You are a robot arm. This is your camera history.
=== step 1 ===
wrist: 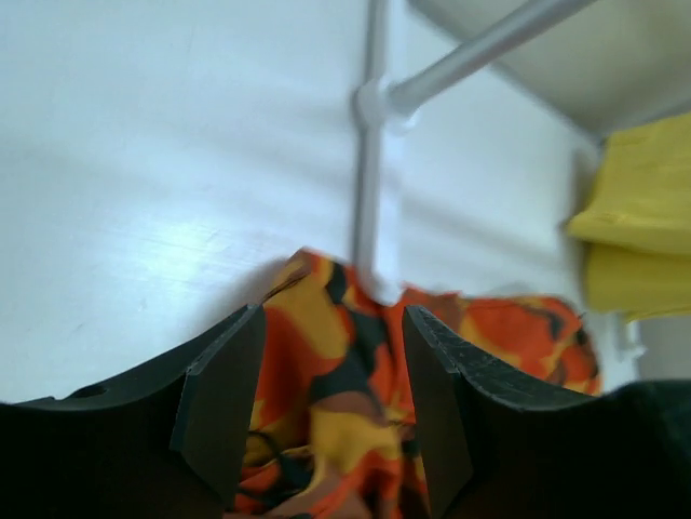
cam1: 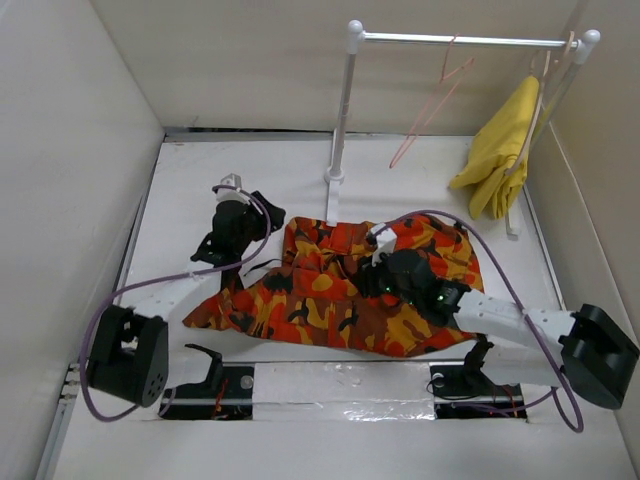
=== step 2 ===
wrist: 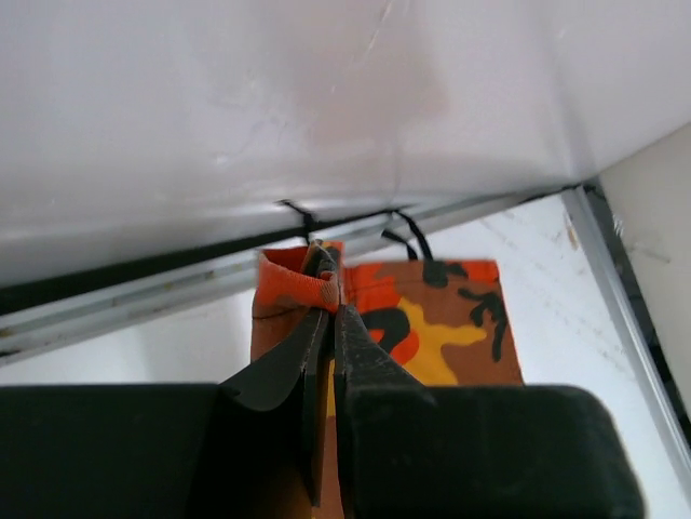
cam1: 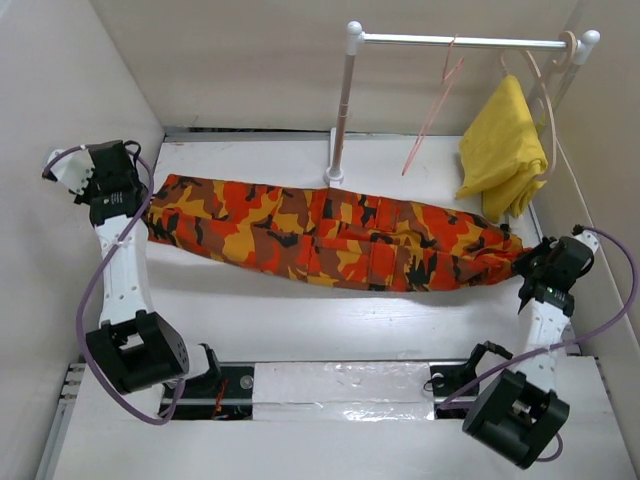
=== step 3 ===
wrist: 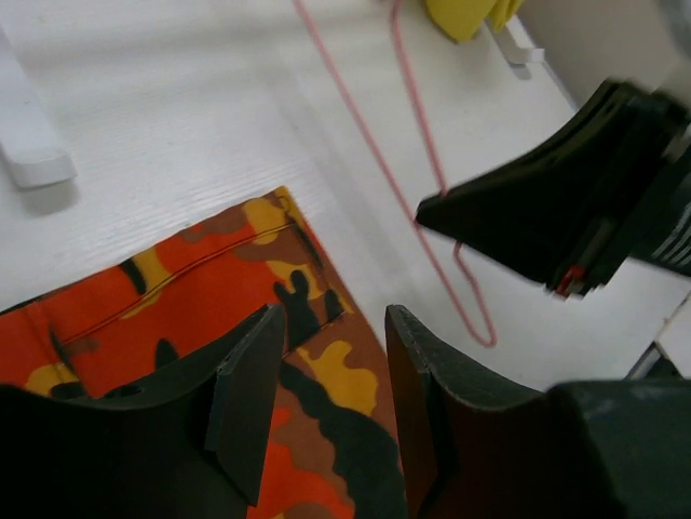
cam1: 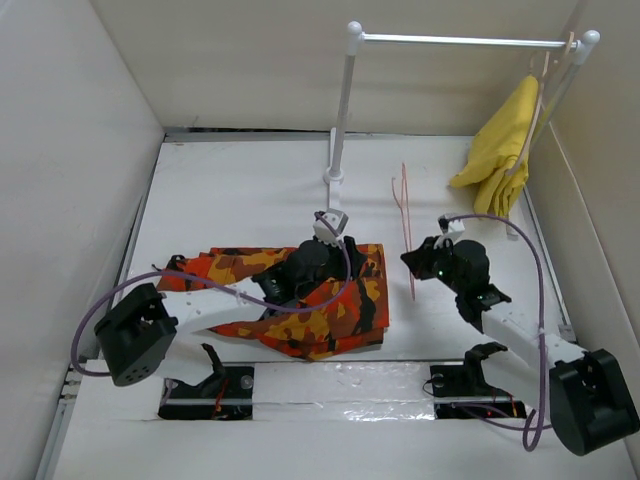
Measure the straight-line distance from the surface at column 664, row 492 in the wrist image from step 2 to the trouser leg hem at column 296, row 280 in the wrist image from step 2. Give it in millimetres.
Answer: Around 571 mm.
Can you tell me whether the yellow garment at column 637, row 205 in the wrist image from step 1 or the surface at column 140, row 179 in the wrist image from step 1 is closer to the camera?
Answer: the surface at column 140, row 179 in the wrist image from step 1
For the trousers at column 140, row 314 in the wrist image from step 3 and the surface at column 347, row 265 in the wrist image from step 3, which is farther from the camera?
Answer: The surface at column 347, row 265 in the wrist image from step 3 is farther.
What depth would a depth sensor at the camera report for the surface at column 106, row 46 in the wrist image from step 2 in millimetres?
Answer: Around 137 mm.
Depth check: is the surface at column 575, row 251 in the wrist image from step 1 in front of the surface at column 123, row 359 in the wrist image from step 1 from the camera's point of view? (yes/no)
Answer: no
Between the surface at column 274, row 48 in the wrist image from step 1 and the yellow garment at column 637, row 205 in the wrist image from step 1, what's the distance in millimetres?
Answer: Just about 501 mm.
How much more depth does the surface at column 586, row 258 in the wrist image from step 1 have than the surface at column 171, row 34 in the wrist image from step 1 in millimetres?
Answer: I'd say 335 mm.
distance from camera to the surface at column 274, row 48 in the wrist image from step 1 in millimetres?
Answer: That's 345 mm.
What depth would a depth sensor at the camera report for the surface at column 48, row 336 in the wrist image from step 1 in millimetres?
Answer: About 218 mm.
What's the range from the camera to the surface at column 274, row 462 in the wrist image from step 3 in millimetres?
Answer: About 239 mm.
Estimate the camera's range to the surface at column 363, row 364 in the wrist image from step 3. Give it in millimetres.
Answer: About 282 mm from the camera.
